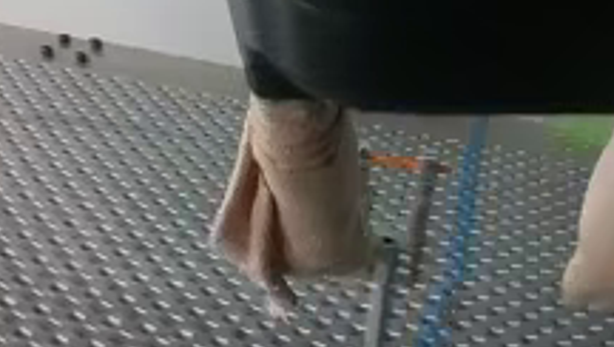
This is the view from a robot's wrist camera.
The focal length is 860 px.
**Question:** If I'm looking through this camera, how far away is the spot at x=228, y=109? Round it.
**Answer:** 28 inches

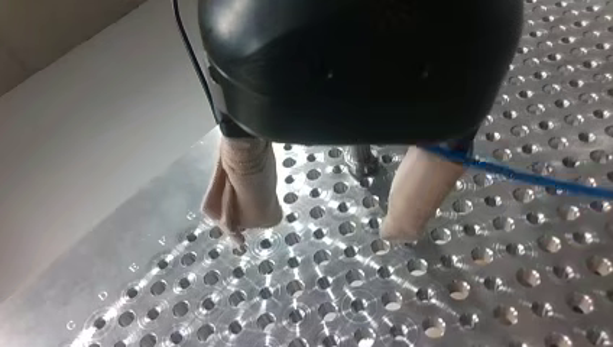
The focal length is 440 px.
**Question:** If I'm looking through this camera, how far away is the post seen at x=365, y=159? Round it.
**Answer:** 9 inches

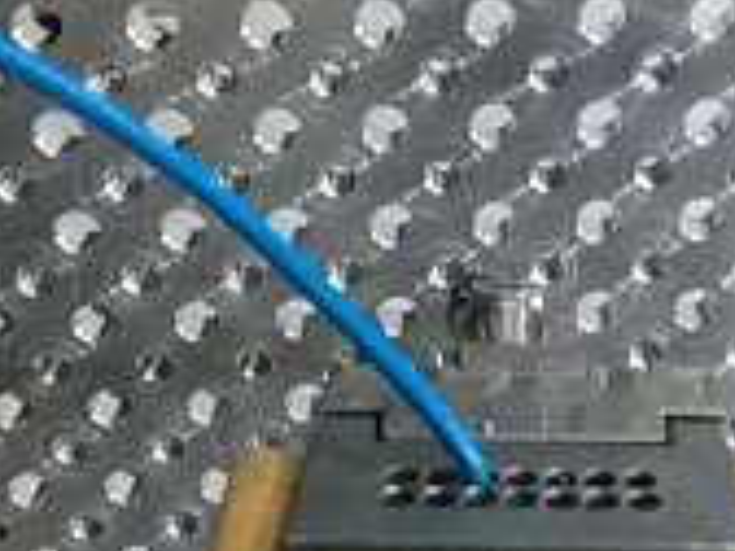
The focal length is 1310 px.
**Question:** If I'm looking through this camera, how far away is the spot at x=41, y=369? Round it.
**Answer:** 11 inches

